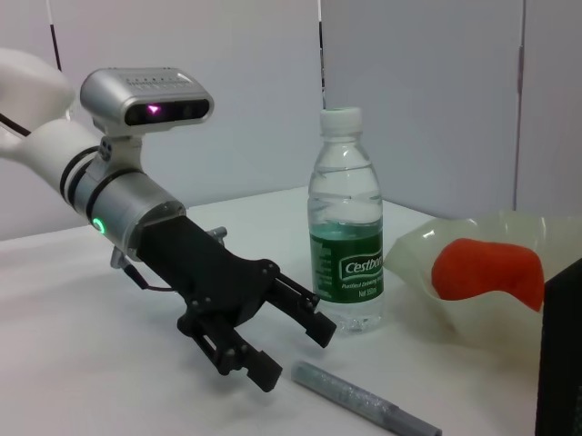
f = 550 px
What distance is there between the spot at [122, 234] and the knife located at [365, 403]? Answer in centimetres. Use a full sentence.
The Euclidean distance from the spot at [122, 234] to the knife located at [365, 403] measures 19.6 centimetres.

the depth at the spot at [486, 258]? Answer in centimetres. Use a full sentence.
The depth of the spot at [486, 258] is 42.3 centimetres.

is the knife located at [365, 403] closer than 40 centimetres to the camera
yes

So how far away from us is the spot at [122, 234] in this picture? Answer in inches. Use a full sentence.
Looking through the camera, the spot at [122, 234] is about 15.0 inches away.

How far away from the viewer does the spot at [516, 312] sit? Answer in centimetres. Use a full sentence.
Seen from the camera, the spot at [516, 312] lies at a depth of 35.5 centimetres.

